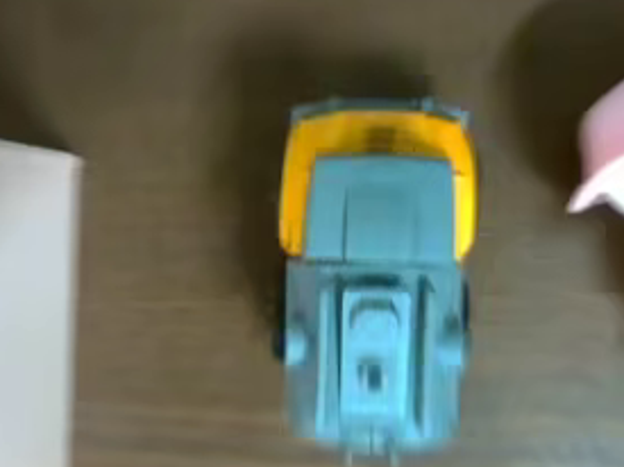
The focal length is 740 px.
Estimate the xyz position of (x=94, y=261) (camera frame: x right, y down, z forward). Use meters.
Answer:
(-0.082, 0.011, 0.271)

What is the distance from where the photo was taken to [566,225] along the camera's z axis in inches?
10.39

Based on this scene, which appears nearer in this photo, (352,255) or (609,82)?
(352,255)

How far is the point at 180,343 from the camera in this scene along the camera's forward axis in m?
0.270

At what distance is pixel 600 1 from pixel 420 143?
0.307ft

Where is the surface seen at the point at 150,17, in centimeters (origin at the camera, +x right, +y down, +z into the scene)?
(-5.9, -7.9, 26.8)

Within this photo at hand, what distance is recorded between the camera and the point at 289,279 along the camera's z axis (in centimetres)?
20.9

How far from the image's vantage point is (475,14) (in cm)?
26.3

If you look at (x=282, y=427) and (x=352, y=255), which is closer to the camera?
(x=352, y=255)

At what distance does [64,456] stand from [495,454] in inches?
6.24

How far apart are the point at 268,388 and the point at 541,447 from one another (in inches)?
3.87

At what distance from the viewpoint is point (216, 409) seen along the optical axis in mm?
270

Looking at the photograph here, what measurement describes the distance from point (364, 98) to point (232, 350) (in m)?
0.102

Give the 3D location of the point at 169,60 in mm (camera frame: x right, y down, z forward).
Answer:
(-53, -63, 268)

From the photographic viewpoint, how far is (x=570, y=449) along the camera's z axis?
0.266m

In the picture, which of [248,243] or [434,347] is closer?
[434,347]

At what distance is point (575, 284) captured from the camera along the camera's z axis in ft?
0.867

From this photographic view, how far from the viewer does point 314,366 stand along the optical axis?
0.204 metres

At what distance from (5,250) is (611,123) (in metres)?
0.182

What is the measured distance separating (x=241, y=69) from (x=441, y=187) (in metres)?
0.099

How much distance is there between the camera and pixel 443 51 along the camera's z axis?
0.264 m
